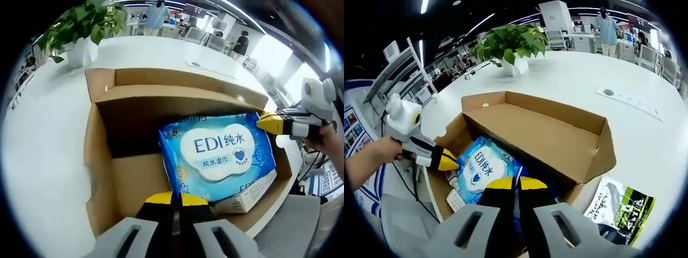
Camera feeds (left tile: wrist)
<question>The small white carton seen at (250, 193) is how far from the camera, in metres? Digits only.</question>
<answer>0.113</answer>
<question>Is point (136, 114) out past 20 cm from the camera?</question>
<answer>No</answer>
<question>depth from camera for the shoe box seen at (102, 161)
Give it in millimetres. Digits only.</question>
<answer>94</answer>
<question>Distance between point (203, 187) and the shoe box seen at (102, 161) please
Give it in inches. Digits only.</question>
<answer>4.4</answer>
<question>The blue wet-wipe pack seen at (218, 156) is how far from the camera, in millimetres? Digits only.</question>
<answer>134</answer>
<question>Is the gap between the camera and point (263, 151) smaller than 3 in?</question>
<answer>No</answer>
